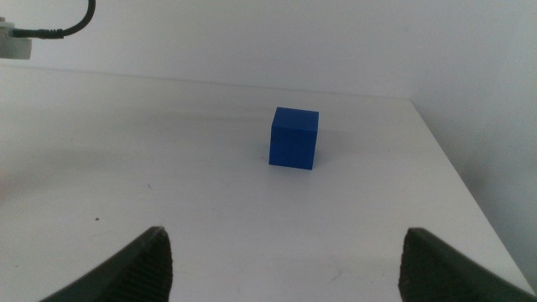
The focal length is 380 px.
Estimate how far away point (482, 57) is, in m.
0.608
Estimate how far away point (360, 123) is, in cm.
55.4
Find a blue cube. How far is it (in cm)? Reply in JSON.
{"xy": [294, 137], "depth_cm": 42.1}
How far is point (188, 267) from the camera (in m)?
0.301
